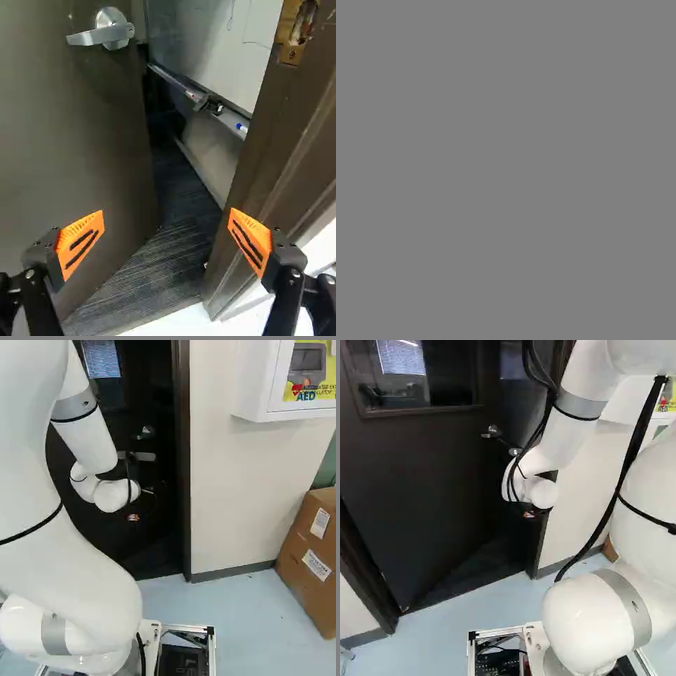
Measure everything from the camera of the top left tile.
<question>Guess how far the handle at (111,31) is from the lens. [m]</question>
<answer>about 0.359m</answer>
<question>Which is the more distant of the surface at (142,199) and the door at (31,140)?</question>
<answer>the surface at (142,199)</answer>
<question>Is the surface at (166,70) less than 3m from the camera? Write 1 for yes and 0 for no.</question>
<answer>1</answer>
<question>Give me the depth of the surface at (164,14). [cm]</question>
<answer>about 120.1cm</answer>
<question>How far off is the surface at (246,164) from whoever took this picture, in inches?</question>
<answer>about 10.9in</answer>
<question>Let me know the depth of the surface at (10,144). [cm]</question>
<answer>about 34.9cm</answer>
